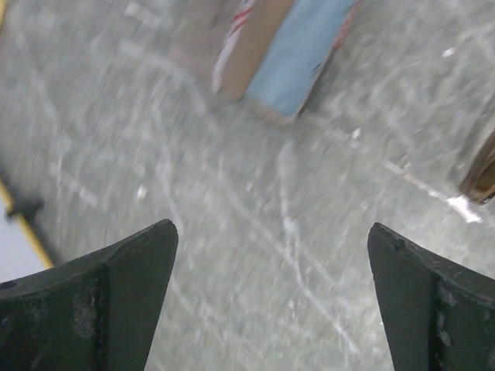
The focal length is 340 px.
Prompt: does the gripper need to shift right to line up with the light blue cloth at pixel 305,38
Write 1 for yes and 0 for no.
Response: 1

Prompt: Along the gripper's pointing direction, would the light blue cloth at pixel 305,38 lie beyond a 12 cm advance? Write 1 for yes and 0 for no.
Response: 1

